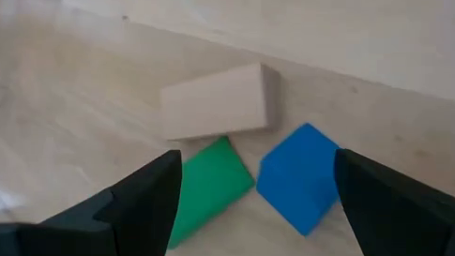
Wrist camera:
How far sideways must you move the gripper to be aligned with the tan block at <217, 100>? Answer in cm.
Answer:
Just about 1.6 centimeters to the left.
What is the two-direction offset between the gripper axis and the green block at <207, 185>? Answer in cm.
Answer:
The gripper should go 2.0 centimeters to the left and 3.0 centimeters down.
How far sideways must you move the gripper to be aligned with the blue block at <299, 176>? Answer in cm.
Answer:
Just about 1.7 centimeters to the right.
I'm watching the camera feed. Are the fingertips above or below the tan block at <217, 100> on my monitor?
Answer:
In the picture, the fingertips are below the tan block at <217, 100>.
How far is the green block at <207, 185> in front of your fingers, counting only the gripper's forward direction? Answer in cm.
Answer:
2.8 centimeters.
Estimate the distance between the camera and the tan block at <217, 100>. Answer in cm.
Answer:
Estimated at 14.6 centimeters.
